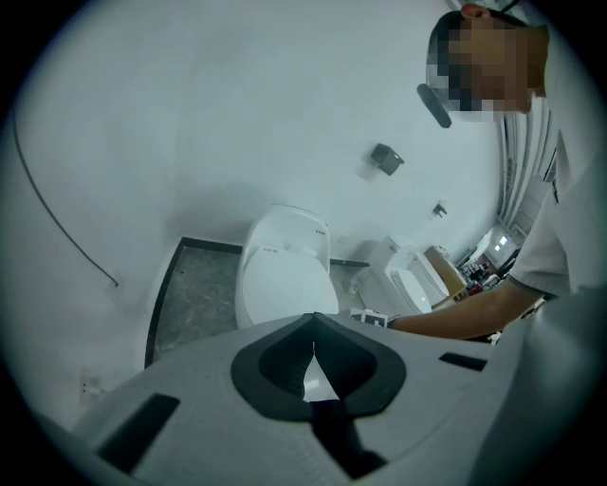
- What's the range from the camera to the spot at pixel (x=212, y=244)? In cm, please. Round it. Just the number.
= 94
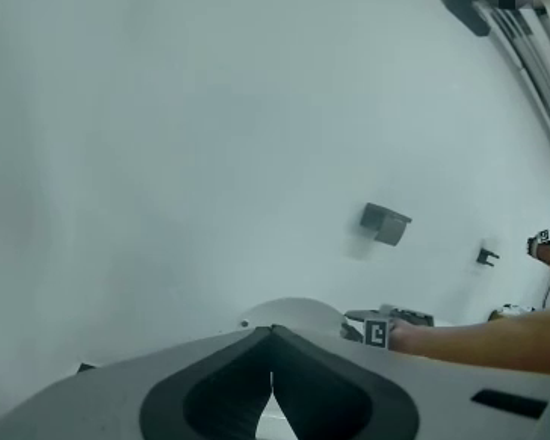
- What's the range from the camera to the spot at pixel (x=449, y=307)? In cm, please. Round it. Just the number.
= 131
